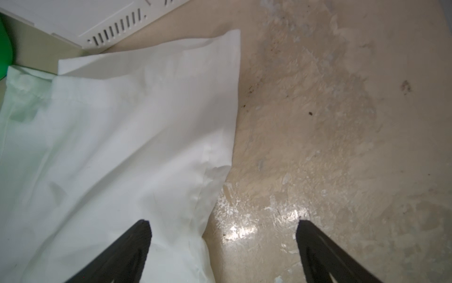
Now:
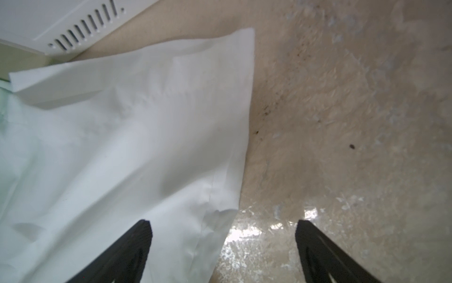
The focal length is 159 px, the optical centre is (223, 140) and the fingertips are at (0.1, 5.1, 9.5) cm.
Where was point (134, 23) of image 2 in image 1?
[151, 26]
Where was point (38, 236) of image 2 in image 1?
[62, 201]
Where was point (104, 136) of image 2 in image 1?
[128, 109]
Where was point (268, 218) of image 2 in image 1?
[254, 171]
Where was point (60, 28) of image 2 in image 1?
[99, 28]
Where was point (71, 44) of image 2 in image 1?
[103, 41]
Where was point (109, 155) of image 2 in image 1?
[131, 123]
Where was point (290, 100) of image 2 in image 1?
[267, 82]
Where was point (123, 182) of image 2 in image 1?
[142, 145]
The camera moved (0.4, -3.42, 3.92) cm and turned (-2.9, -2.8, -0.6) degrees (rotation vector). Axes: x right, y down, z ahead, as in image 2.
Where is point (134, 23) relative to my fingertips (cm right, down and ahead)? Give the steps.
Match in image 1: (151, 26)
Lens distortion: small
With the camera's turn undone = (151, 26) rotated by (2.9, 2.8, 0.6) degrees = (159, 15)
Parallax in x = 159 − 134 = 25 px
Pixels from centre = 159 − 223 = -64 px
Depth = (focal length × move right − pixels from centre × move ahead) / parallax = (159 × 0.4 − (-64) × 3.92) / 25 = (63.6 − (-250.88)) / 25 = 314.48 / 25 = 12.6 cm
Right of the camera ≈ -7.1 cm
Down from the camera ≈ -8.7 cm
From the fingertips = (right, down, depth) − fingertips = (-7.1, -8.7, 12.6) − (0.1, 5.1, 9.5) = (-7.2, -13.8, 3.1) cm
Would the fingertips close on that exact spot? no
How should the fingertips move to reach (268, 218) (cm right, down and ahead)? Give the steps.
Match in image 1: (254, 171)
Lens distortion: small
With the camera's turn undone = (254, 171) rotated by (2.9, 2.8, 0.6) degrees = (262, 163)
Parallax in y = 163 − 218 = -55 px
Pixels from centre = 163 − 140 = 23 px
Depth = (focal length × move down − pixels from centre × move ahead) / parallax = (159 × (-3.42) − 23 × 3.92) / (-55) = (-543.78 − 90.16) / (-55) = -633.94 / (-55) = 11.5 cm
Right of the camera ≈ 3.2 cm
Down from the camera ≈ 5.3 cm
From the fingertips = (right, down, depth) − fingertips = (3.2, 5.3, 11.5) − (0.1, 5.1, 9.5) = (3.1, 0.2, 2.0) cm
Would the fingertips close on that exact spot? no
